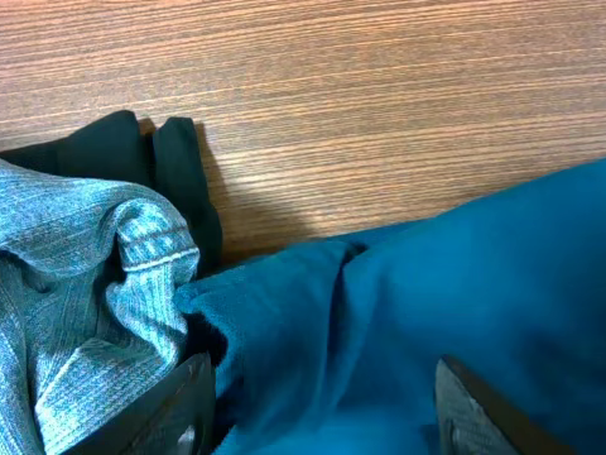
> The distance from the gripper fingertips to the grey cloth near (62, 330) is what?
About 7.4 cm.
